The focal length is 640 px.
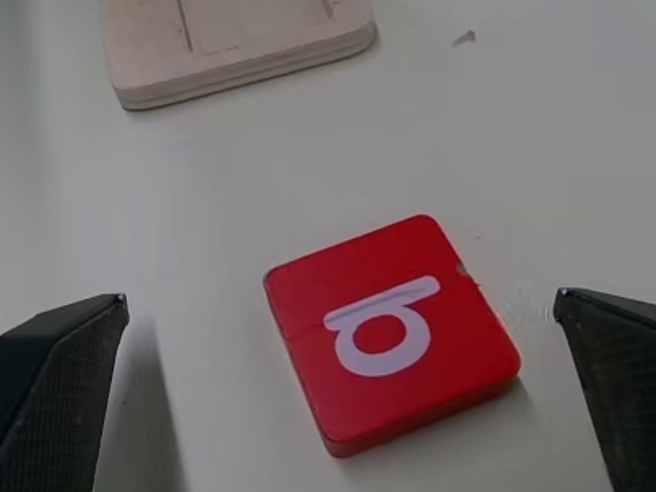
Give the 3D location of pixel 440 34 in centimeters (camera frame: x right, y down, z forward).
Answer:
(2.7, -5.1, 15.6)

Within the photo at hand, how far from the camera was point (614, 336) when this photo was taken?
0.09m

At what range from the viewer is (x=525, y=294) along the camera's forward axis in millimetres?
112

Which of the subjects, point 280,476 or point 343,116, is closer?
point 280,476

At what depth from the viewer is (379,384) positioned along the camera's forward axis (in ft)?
0.31

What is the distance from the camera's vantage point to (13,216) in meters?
0.13

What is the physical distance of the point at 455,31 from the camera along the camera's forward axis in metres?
0.16

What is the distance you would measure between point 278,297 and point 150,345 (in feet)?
0.08

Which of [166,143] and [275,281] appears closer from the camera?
[275,281]

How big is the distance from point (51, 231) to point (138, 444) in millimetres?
51

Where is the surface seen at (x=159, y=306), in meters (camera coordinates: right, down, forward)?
(-0.030, 0.011, 0.114)

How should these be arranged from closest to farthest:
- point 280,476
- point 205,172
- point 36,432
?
1. point 36,432
2. point 280,476
3. point 205,172

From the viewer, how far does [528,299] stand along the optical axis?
0.367ft

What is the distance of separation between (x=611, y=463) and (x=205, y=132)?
102mm

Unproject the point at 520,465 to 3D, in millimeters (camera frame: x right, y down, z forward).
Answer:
(29, 33, 97)

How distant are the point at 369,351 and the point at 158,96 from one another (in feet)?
0.27

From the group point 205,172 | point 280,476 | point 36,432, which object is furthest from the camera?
point 205,172

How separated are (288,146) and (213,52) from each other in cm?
3.1

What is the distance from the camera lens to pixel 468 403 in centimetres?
9.9

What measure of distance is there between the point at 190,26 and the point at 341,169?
0.06 meters

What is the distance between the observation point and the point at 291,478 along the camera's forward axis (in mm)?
97

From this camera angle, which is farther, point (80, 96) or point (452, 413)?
point (80, 96)

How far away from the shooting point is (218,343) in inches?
4.30
